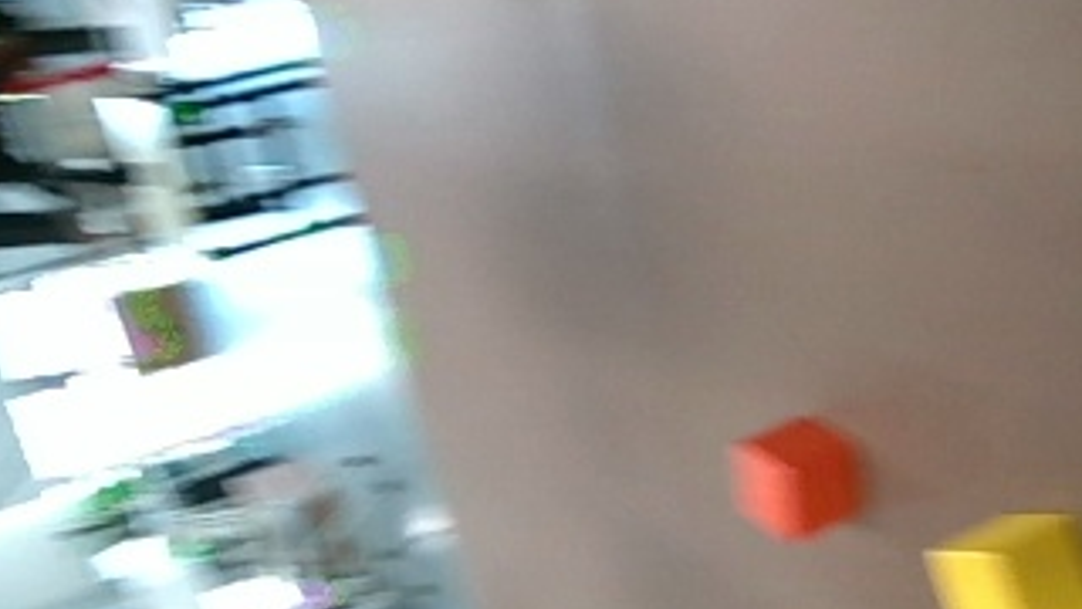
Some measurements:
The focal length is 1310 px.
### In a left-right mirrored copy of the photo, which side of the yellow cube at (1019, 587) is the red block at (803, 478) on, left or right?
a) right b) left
a

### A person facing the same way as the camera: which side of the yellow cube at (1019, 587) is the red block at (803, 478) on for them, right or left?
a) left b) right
a

